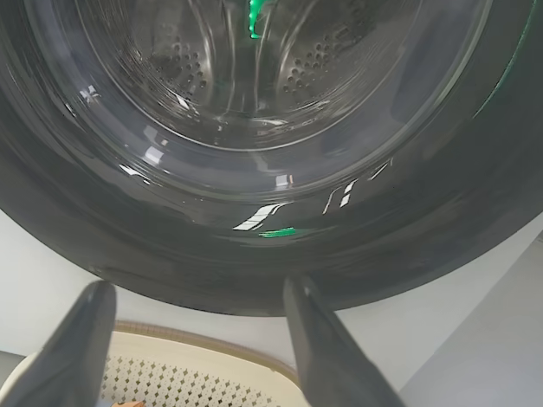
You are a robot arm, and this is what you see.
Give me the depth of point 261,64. About 35.4 centimetres
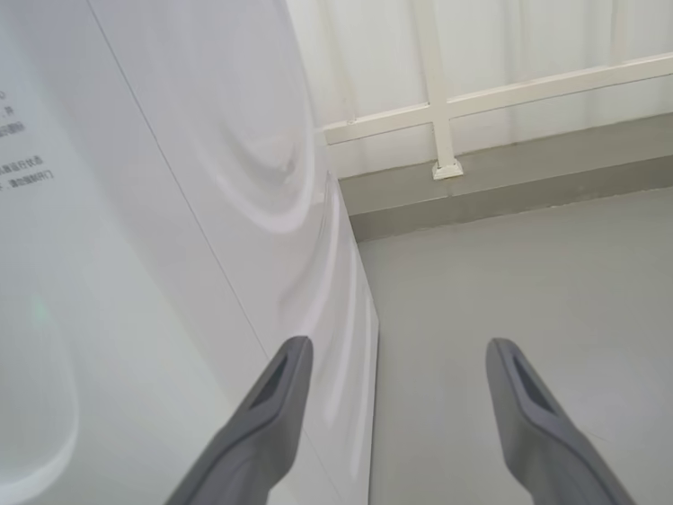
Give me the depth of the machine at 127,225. About 21.5 centimetres
